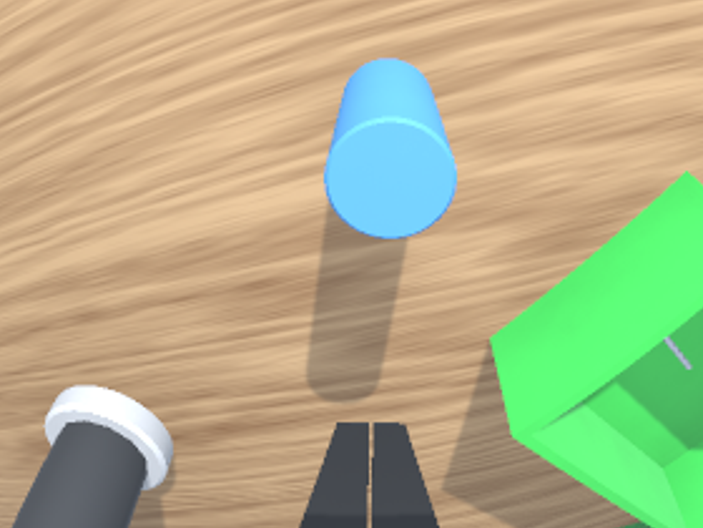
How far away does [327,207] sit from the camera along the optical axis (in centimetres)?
26.1

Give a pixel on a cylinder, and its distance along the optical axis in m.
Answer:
(390, 154), 0.157 m

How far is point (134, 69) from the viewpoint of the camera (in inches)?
9.03

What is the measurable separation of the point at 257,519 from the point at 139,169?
0.927ft

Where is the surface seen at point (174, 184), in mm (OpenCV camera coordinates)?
(-84, -37, 259)

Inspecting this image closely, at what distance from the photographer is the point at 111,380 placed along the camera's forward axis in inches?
13.07

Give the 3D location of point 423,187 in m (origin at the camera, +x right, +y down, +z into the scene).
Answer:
(0.021, -0.022, 0.162)

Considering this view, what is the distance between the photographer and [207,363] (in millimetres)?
317

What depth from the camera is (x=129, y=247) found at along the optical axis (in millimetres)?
279

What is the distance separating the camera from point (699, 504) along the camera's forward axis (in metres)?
0.313

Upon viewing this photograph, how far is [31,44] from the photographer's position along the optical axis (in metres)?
0.223

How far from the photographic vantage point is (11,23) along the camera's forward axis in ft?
0.714

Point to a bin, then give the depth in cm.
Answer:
(664, 408), 32.2 cm
